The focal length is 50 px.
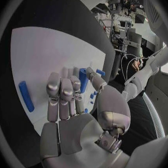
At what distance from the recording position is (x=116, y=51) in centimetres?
103.7

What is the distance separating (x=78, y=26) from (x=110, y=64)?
45.6 centimetres

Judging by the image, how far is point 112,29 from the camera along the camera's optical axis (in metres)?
0.821

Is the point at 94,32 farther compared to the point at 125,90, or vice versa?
the point at 125,90

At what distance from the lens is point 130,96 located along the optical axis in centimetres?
24.7

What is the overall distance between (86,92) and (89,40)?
17.8 centimetres

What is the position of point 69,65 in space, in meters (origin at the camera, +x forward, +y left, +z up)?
(0.130, 0.039, 0.039)

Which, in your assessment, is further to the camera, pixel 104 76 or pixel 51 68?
pixel 104 76

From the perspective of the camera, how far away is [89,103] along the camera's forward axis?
34.8 cm

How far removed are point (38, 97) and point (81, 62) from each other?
14.0cm

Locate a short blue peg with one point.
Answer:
(83, 79)

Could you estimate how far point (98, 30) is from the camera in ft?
0.557

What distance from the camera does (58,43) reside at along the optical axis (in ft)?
0.299

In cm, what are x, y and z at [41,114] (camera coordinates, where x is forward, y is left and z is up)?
(10.5, 11.4, -6.6)

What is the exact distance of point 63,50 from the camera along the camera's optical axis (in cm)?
10.4

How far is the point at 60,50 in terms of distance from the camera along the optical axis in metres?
0.100

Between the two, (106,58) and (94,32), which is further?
(106,58)

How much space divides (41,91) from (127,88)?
1.367 ft
